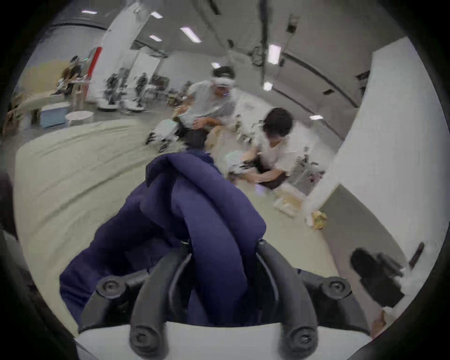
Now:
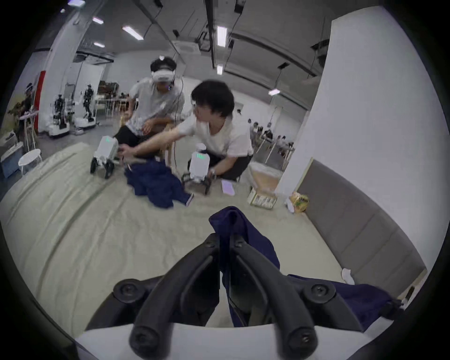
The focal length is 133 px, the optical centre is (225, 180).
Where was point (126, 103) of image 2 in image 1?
[174, 98]
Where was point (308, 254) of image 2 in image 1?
[316, 264]
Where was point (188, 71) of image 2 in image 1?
[238, 81]
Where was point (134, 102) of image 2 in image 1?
[190, 99]
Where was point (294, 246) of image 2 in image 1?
[306, 253]
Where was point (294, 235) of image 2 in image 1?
[308, 245]
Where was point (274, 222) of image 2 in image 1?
[293, 229]
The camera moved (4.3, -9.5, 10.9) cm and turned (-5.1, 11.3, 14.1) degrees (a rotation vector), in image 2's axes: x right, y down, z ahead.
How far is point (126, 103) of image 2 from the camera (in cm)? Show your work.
Same point in image 1: (174, 98)
Lens distortion: too large to triangulate
Depth by eye ≈ 565.3 cm
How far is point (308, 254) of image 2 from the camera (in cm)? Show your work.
Same point in image 1: (316, 264)
Lens distortion: too large to triangulate
Depth by eye ≈ 50.7 cm
